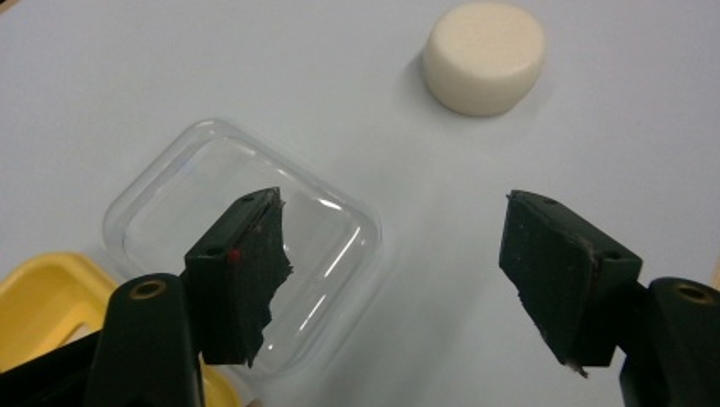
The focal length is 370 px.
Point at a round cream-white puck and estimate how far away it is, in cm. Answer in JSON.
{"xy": [484, 56], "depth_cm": 19.6}
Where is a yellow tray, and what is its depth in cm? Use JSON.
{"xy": [43, 301], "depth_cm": 17.2}
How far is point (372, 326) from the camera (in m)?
0.177
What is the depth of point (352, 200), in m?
0.204
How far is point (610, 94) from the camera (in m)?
0.221
